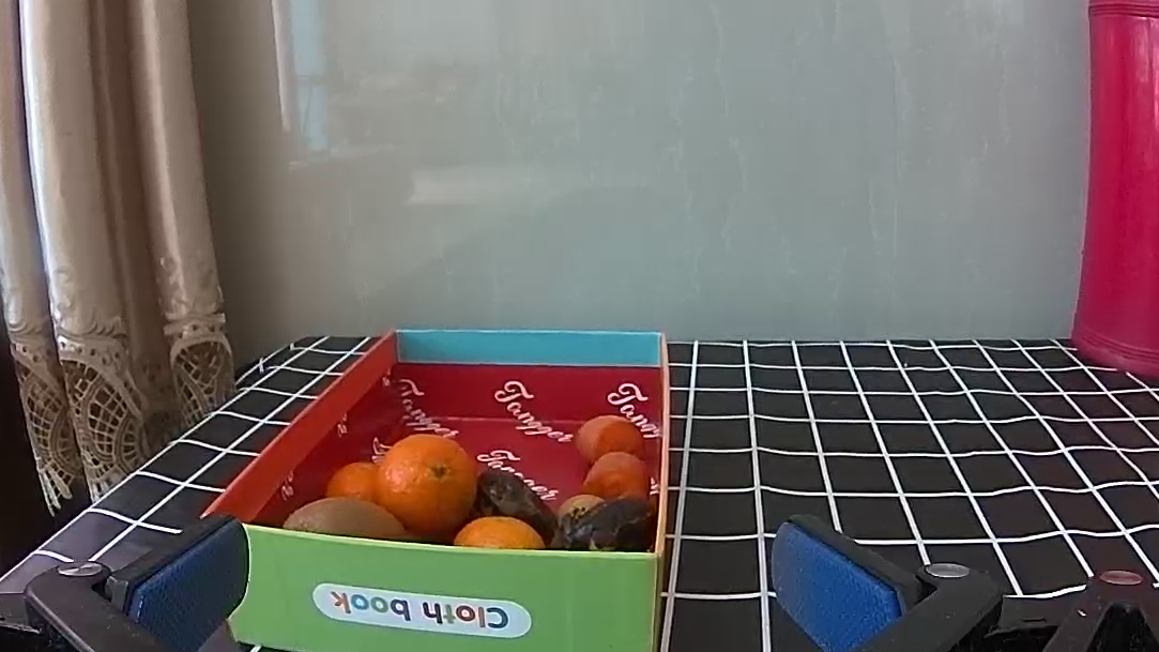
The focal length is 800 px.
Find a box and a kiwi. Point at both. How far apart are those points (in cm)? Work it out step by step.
Box: pixel (534, 616), depth: about 25.7 cm
Kiwi: pixel (332, 514), depth: about 29.1 cm
Gap in the image plane: about 8.0 cm
Depth gap = 29.1 - 25.7 = 3.4 cm
Distance = sqrt(gap in the image plane^2 + depth gap^2) = sqrt(8.0^2 + 3.4^2) = 8.7 cm
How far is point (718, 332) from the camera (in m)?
0.669
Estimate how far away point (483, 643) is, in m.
0.266
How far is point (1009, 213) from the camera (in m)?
0.580
